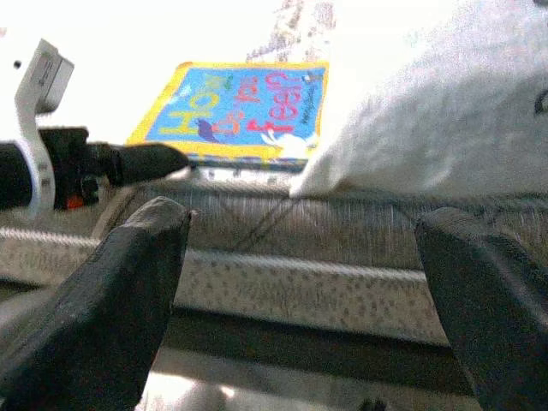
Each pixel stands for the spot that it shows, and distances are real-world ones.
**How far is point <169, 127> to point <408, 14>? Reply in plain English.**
Point <408, 14> lies at a distance from point <169, 127> of about 23.9 centimetres.

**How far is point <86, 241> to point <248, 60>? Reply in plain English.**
Point <248, 60> lies at a distance from point <86, 241> of about 27.3 centimetres.

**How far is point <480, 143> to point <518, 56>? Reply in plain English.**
Point <518, 56> lies at a distance from point <480, 143> of about 4.4 centimetres.

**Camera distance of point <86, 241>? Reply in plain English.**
The depth of point <86, 241> is 34.7 centimetres.

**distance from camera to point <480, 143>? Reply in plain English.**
Point <480, 143> sits 18.8 centimetres from the camera.

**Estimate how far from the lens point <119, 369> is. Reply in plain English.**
From the lens, point <119, 369> is about 6.2 centimetres away.

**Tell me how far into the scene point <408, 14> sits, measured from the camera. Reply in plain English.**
Point <408, 14> is at a depth of 19.1 centimetres.

